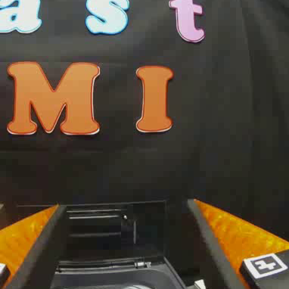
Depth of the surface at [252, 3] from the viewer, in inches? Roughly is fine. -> Looks like 43 inches.
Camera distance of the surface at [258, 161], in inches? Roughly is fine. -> I'd say 47 inches.
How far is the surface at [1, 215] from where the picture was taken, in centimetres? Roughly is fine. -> It's roughly 53 centimetres from the lens.
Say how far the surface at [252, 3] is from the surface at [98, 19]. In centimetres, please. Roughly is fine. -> That's roughly 92 centimetres.
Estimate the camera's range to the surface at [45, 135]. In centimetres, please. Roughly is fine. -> Estimated at 91 centimetres.
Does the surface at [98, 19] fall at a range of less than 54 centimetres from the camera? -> no
